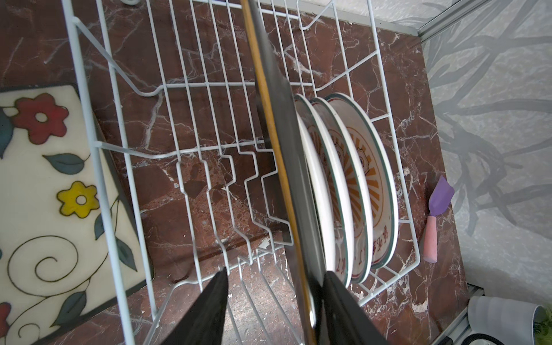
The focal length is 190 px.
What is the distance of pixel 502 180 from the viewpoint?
501mm

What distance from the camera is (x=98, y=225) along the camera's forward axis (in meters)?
0.203

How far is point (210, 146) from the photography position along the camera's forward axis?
0.895 ft

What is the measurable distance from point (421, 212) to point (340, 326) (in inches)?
21.06

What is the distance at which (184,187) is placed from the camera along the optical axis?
25.6 centimetres

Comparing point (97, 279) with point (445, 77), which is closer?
point (97, 279)

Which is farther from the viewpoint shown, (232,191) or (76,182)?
(232,191)

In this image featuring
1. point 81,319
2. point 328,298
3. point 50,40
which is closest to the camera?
point 328,298

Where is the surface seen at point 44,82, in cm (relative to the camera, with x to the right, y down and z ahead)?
(-24.9, -9.0, 20.9)

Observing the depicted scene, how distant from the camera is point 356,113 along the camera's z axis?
7.20 inches

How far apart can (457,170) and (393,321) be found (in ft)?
1.495

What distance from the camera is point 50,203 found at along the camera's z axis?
0.627 ft

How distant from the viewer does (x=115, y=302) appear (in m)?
0.200

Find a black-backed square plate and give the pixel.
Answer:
(274, 89)

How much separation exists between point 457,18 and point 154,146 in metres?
0.771

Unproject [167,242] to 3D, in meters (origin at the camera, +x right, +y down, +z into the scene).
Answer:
(-0.136, 0.083, 0.243)

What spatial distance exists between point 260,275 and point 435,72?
0.729m

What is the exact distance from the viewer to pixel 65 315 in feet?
0.597
